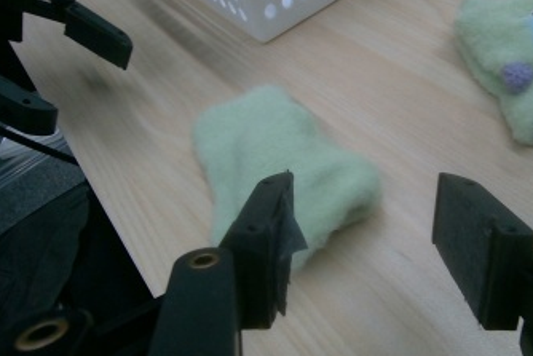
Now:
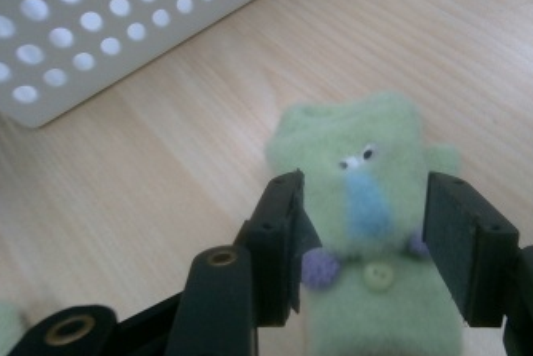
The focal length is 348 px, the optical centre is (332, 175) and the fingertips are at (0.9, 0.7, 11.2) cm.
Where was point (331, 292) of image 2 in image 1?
[527, 92]
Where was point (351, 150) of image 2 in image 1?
[523, 12]
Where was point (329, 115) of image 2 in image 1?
out of view
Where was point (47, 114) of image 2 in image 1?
[273, 32]
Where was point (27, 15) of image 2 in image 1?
out of view
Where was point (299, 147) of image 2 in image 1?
[483, 11]
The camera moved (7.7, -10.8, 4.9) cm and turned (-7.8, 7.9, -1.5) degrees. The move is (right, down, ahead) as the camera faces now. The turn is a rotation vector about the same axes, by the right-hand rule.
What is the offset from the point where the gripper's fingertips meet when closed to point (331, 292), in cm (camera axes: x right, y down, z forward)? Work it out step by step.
In image 1: (527, 92)
Lens distortion: small
With the camera's turn undone = (527, 92) rotated by (7.8, -7.9, 1.5) degrees = (477, 52)
Disparity in y = 52 - 292 = -240 px
Pixels from centre = 52 - 175 = -123 px
Depth = (focal length · move down - pixels from centre · move ahead) / disparity = (348 · (-10.8) - (-123) · 4.9) / (-240) = (-3758.4 - (-602.7)) / (-240) = -3155.7 / (-240) = 13.1 cm
Right of the camera = (x - centre x) · depth / focal length = (331 - 332) · 13.1 / 348 = 0.0 cm
Down from the camera = (y - centre y) · depth / focal length = (292 - 175) · 13.1 / 348 = 4.4 cm
From the fingertips = (right, down, depth) - fingertips = (0.0, 4.4, 13.1) - (0.9, 0.7, 11.2) = (-0.9, 3.7, 1.9) cm
Between the fingers? no
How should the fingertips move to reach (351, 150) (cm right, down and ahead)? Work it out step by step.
In image 1: (523, 12)
Lens distortion: small
With the camera's turn undone = (523, 12) rotated by (7.8, -7.9, 1.5) degrees = (481, -32)
Disparity in y = -32 - 150 = -182 px
Pixels from centre = -32 - 175 = -207 px
Depth = (focal length · move down - pixels from centre · move ahead) / disparity = (348 · (-10.8) - (-207) · 4.9) / (-182) = (-3758.4 - (-1014.3)) / (-182) = -2744.1 / (-182) = 15.1 cm
Right of the camera = (x - centre x) · depth / focal length = (351 - 332) · 15.1 / 348 = 0.8 cm
Down from the camera = (y - centre y) · depth / focal length = (150 - 175) · 15.1 / 348 = -1.1 cm
From the fingertips = (right, down, depth) - fingertips = (0.8, -1.1, 15.1) - (0.9, 0.7, 11.2) = (-0.1, -1.8, 3.9) cm
Between the fingers? no
